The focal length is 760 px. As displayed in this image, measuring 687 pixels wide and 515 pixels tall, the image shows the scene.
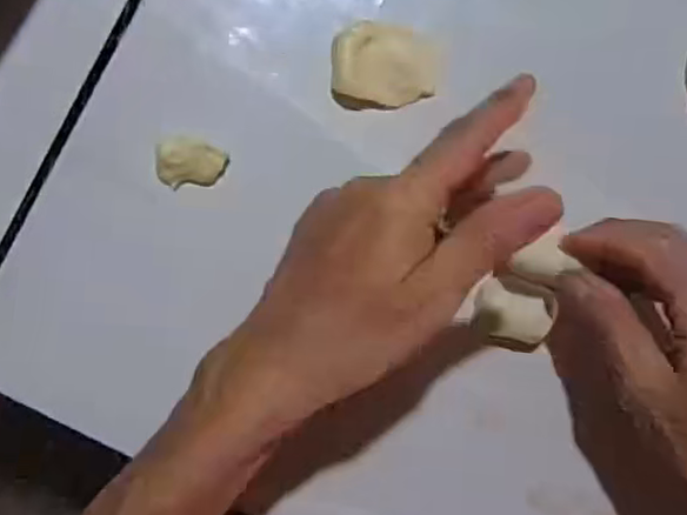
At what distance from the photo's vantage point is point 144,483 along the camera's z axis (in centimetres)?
29.3

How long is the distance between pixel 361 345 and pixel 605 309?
12.6 centimetres

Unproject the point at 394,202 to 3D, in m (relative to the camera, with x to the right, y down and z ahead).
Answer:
(0.019, -0.021, 0.286)

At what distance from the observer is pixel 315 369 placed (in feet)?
0.93

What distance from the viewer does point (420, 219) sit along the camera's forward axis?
28.5 centimetres

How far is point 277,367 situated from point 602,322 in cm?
15.3

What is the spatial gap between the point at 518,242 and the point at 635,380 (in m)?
0.10

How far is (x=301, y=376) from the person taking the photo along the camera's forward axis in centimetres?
28.4

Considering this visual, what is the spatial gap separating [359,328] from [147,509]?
0.11m

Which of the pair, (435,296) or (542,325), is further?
(542,325)

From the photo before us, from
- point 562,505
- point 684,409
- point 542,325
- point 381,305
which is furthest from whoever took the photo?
point 562,505

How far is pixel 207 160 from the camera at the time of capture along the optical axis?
387mm

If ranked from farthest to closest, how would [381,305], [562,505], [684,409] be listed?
1. [562,505]
2. [684,409]
3. [381,305]

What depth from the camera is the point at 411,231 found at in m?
0.28

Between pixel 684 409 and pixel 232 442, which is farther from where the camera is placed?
pixel 684 409

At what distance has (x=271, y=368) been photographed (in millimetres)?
286

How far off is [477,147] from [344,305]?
0.271 ft

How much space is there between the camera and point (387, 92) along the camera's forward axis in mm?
390

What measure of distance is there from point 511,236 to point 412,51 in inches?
5.78

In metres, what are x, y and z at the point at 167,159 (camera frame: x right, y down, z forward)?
(-0.088, -0.049, 0.381)

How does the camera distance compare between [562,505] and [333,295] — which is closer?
[333,295]

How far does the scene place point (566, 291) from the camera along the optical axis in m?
0.36

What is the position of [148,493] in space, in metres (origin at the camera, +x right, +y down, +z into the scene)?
(-0.074, 0.090, 0.290)
